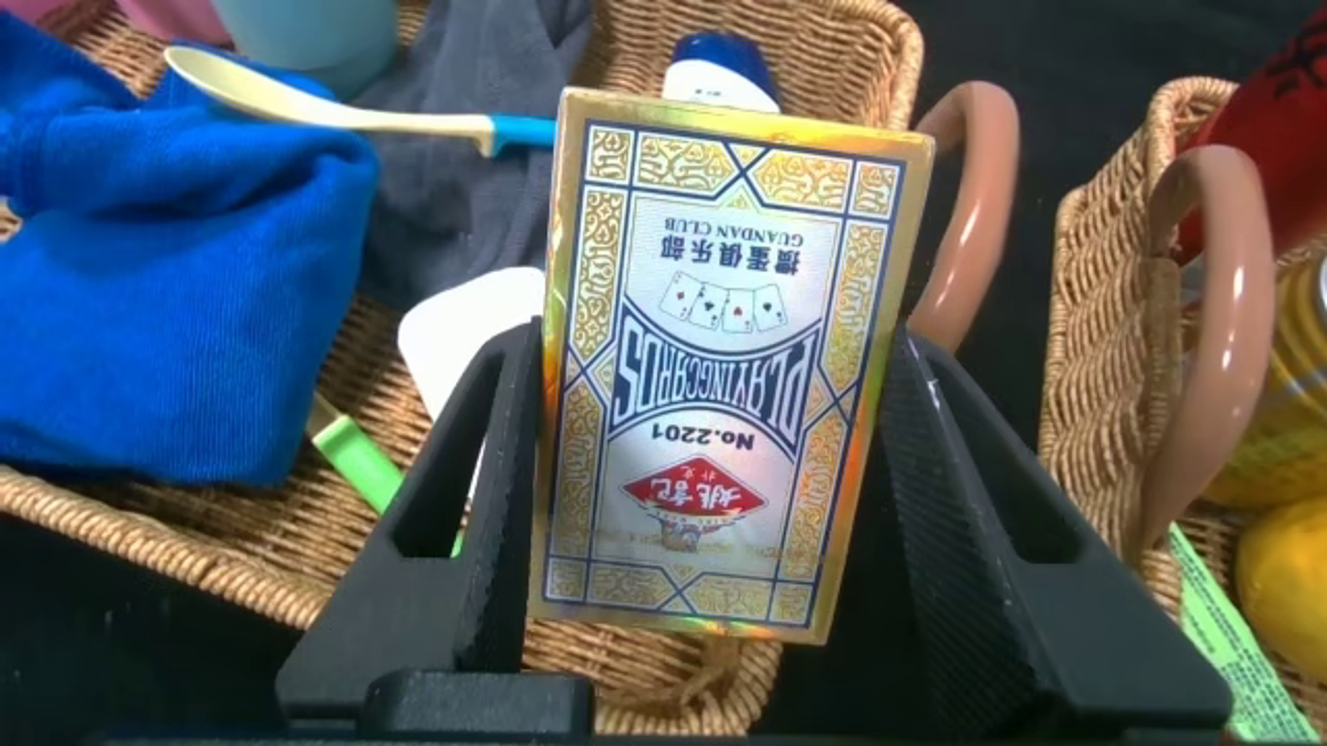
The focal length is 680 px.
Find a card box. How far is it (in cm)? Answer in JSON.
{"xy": [714, 363], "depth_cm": 12.4}
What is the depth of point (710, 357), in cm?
12.4
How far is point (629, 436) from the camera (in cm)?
12.8
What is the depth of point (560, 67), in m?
0.265
